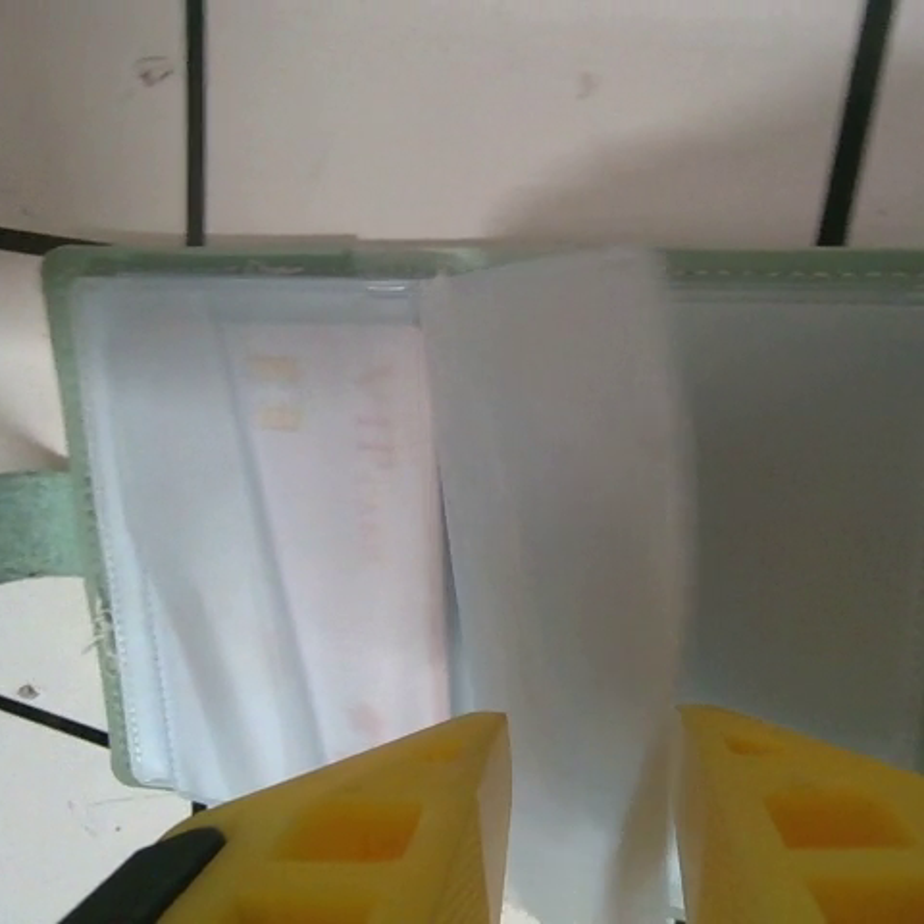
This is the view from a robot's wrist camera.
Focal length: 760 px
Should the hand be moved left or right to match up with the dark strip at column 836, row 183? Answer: right
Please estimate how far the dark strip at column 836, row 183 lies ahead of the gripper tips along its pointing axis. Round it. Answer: about 0.03 m
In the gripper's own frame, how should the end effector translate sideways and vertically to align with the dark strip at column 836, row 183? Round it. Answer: right by 0.03 m, up by 0.06 m
